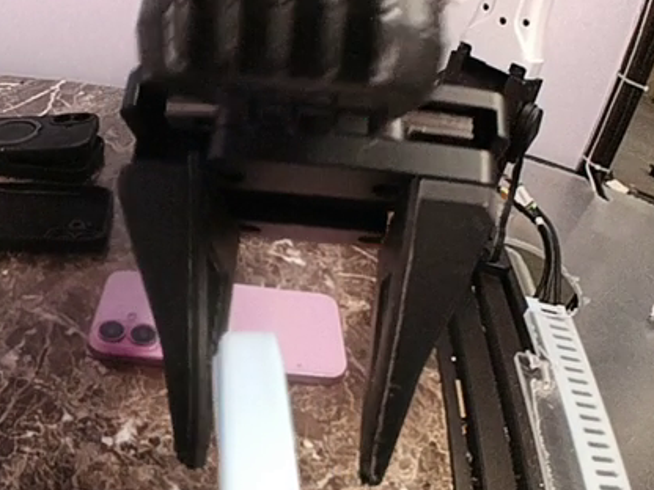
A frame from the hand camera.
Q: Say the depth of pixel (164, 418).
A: 24.8 cm
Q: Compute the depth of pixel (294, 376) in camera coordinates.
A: 28.6 cm
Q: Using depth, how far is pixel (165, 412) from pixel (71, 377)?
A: 5.5 cm
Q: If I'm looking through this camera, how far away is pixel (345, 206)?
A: 16.9 cm
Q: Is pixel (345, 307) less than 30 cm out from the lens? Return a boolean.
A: False
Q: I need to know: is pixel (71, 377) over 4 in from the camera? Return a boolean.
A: True
